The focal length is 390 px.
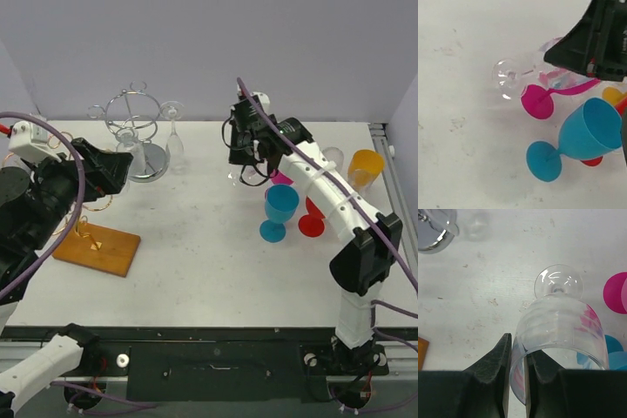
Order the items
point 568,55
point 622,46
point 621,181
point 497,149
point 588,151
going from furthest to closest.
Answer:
1. point 621,181
2. point 497,149
3. point 588,151
4. point 568,55
5. point 622,46

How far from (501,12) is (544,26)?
4.48 inches

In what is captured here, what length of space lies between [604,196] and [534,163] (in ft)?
0.514

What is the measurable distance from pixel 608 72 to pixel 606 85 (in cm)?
47.0

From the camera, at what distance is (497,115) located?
69.7 centimetres

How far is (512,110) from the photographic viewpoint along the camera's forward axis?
719mm

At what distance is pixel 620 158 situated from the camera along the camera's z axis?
0.807 metres

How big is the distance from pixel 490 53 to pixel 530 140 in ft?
0.615

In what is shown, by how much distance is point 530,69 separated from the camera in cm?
78.9

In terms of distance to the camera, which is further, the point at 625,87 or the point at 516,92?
the point at 625,87

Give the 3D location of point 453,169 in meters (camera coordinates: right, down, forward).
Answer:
(-0.108, 0.100, 0.609)

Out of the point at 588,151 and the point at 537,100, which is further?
the point at 537,100

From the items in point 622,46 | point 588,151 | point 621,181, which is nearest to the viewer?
point 622,46

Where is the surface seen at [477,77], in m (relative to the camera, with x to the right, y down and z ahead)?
(-0.084, -0.050, 0.710)

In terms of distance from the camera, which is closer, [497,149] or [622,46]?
[622,46]

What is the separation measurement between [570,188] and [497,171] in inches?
5.78

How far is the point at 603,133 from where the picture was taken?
60.3 centimetres

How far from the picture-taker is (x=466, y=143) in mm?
641

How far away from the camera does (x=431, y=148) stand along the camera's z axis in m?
0.605

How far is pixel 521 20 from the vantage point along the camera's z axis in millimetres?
842

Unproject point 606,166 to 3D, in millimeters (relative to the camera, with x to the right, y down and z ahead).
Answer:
(166, 122, 777)

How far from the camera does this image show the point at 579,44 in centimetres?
43.9

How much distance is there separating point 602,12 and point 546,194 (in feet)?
1.230
